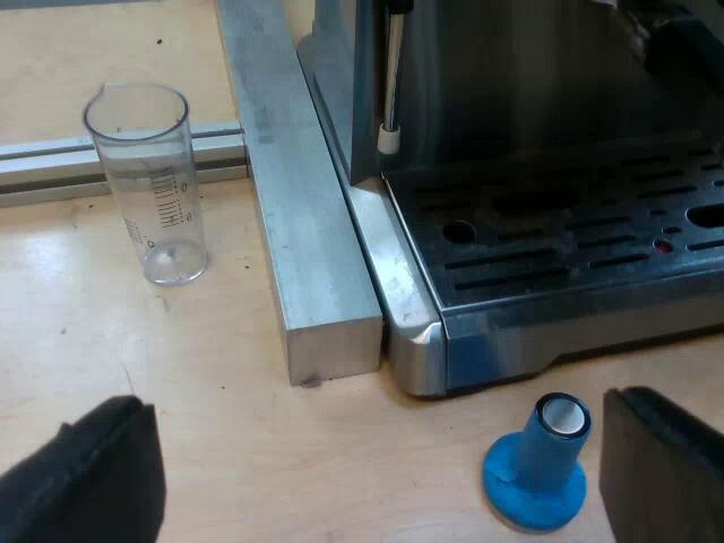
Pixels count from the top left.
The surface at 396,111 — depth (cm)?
Roughly 38.4 cm from the viewpoint.
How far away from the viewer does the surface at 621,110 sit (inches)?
Roughly 17.0 in from the viewpoint.
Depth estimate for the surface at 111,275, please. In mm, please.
Approximately 434 mm.
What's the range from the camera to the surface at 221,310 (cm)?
41.9 cm or so.
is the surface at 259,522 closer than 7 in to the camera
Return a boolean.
false
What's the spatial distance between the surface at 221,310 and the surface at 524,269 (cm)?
Looks like 18.2 cm.
